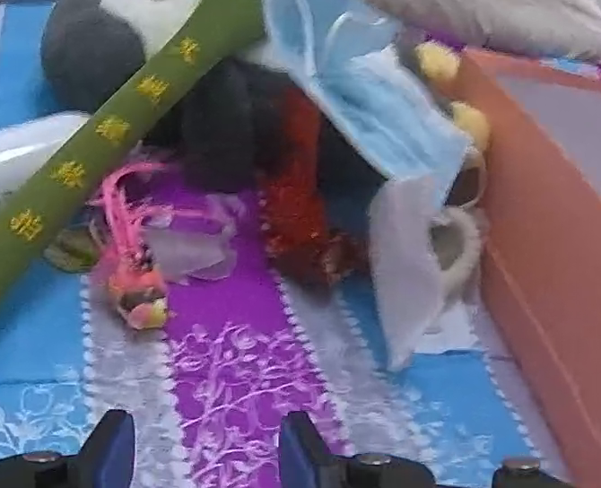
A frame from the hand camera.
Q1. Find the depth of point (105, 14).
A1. 42 centimeters

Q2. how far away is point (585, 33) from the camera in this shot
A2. 91 centimeters

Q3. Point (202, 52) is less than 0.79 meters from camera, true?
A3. Yes

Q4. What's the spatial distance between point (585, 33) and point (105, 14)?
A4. 76 centimeters

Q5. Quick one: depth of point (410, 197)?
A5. 34 centimeters

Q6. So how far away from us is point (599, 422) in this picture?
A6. 33 centimeters

